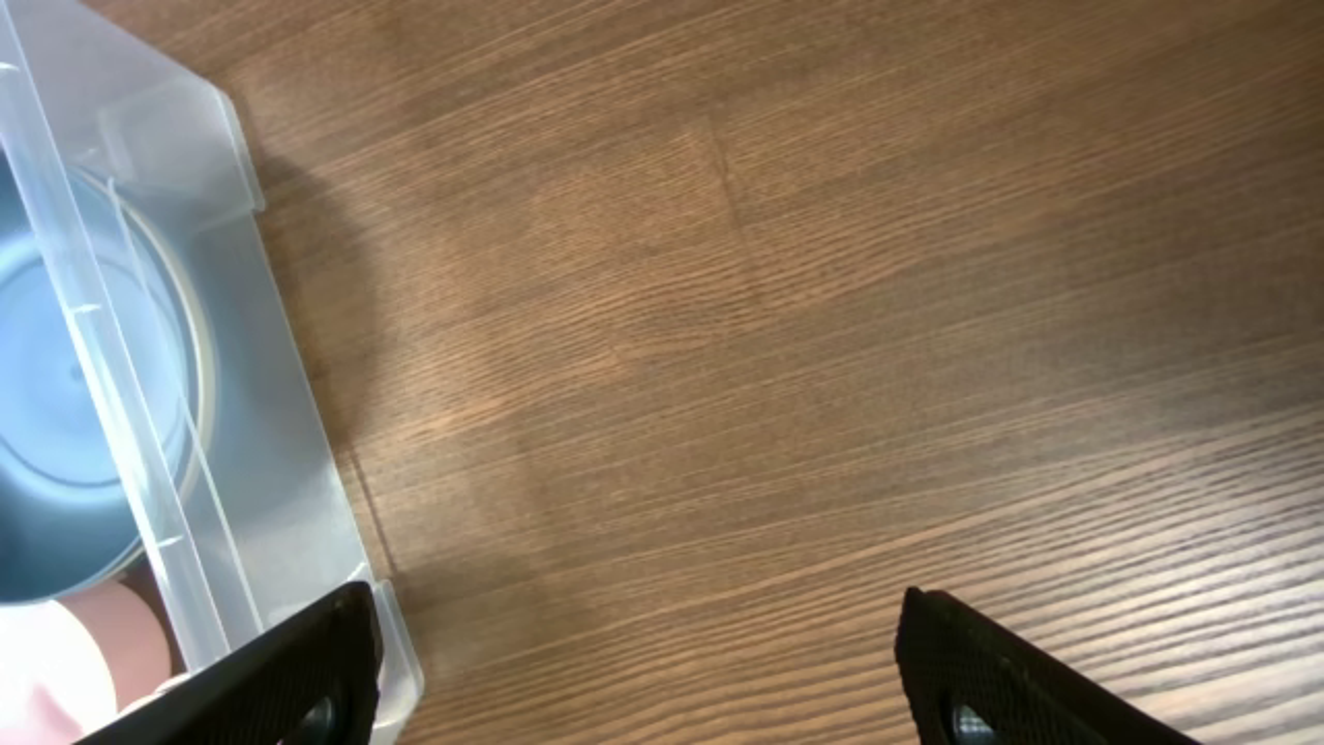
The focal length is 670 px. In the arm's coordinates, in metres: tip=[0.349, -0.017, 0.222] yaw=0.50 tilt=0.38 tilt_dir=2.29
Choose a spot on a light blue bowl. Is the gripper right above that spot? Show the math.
Light blue bowl: at (71, 541)
Going straight down, the gripper lands at: (699, 414)
Offset right in the picture ≈ -0.303 m
Offset up in the picture ≈ -0.064 m
Picture right, in the arm's axes = (cos(yaw), sin(yaw)) = (cos(0.50), sin(0.50)) = (0.878, 0.479)
Picture up, in the arm's axes = (-sin(yaw), cos(yaw)) = (-0.479, 0.878)
Move = offset right × picture right + offset up × picture up = -0.303 × (0.878, 0.479) + (-0.064) × (-0.479, 0.878) = (-0.235, -0.201) m
Target = tip + move = (0.349, -0.017) + (-0.235, -0.201) = (0.114, -0.218) m
Length of the move = √((-0.235)² + (-0.201)²) = 0.309 m
Lined up (within 0.02 m)? 0.309 ≥ 0.02, so no
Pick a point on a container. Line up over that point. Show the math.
Container: at (121, 137)
Going straight down, the gripper lands at: (699, 414)
Offset right in the picture ≈ -0.227 m
Offset up in the picture ≈ 0.115 m
Picture right, in the arm's axes = (cos(yaw), sin(yaw)) = (cos(0.50), sin(0.50)) = (0.878, 0.479)
Picture up, in the arm's axes = (-sin(yaw), cos(yaw)) = (-0.479, 0.878)
Move = offset right × picture right + offset up × picture up = -0.227 × (0.878, 0.479) + 0.115 × (-0.479, 0.878) = (-0.254, -0.008) m
Target = tip + move = (0.349, -0.017) + (-0.254, -0.008) = (0.095, -0.025) m
Length of the move = √((-0.254)² + (-0.008)²) = 0.254 m
Already lined up (within 0.02 m)? 0.254 ≥ 0.02, so no
